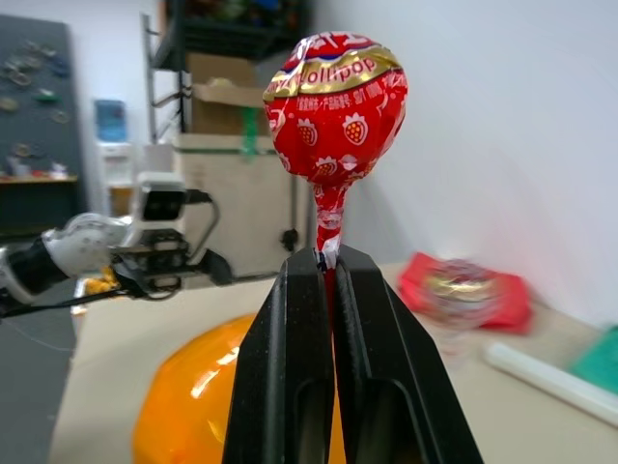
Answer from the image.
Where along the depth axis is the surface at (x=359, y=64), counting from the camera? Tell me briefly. It's 84 millimetres away.
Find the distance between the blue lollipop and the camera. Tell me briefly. I'd need a view that shows the blue lollipop, and this one doesn't.
